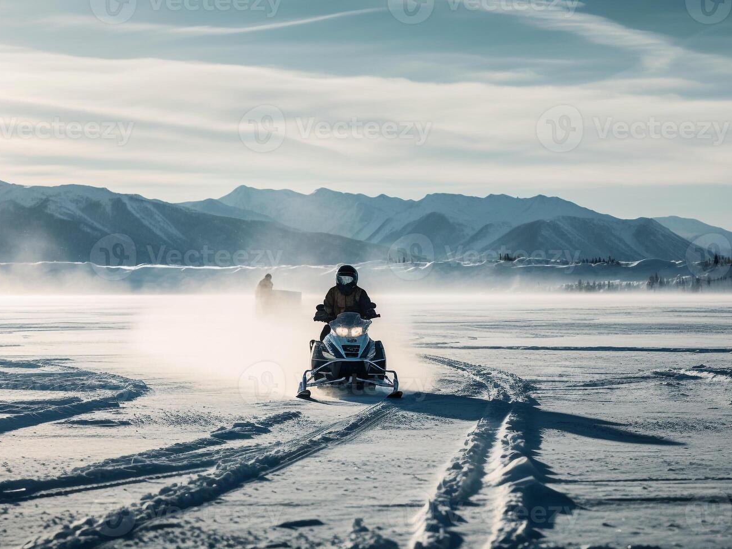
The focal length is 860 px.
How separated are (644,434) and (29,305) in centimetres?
6024

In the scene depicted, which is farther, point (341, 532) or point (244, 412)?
point (244, 412)

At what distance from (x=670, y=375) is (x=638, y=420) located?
5.49 meters

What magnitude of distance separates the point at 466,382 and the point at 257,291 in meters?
19.5

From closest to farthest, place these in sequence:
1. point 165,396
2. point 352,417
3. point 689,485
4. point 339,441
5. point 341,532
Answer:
point 341,532 < point 689,485 < point 339,441 < point 352,417 < point 165,396

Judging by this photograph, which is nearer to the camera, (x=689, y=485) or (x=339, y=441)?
(x=689, y=485)

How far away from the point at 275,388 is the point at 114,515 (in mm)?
7892

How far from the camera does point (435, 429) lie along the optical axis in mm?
9684

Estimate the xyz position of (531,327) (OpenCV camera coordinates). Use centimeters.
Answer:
(612, 198, 3198)

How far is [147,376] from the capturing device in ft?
51.2

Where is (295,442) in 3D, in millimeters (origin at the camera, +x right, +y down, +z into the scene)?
(-710, 1702, 8761)

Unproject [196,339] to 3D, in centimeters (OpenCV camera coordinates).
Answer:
(-510, 197, 2608)

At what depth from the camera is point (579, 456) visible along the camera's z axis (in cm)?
799

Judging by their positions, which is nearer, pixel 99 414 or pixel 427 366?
pixel 99 414

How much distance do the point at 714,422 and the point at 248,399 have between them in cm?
618

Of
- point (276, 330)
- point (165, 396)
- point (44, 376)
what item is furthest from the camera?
point (276, 330)

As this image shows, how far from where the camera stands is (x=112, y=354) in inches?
804

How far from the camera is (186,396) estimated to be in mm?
12737

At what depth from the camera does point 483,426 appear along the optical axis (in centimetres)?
977

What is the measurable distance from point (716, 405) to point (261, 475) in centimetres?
703

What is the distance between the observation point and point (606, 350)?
21.2 m

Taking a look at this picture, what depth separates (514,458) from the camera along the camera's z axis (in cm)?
769

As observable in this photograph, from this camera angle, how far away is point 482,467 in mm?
7476
